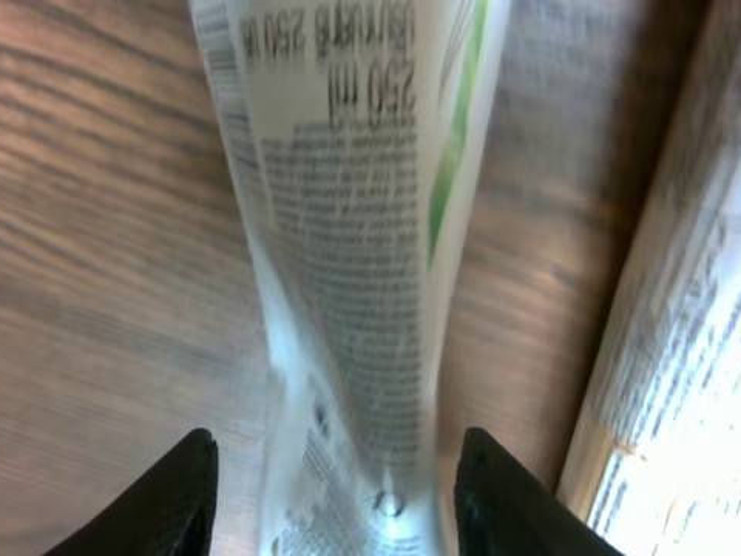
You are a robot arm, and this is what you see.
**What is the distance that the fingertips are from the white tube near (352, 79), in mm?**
68

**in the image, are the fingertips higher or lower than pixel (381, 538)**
higher

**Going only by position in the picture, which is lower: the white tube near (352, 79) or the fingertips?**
the fingertips

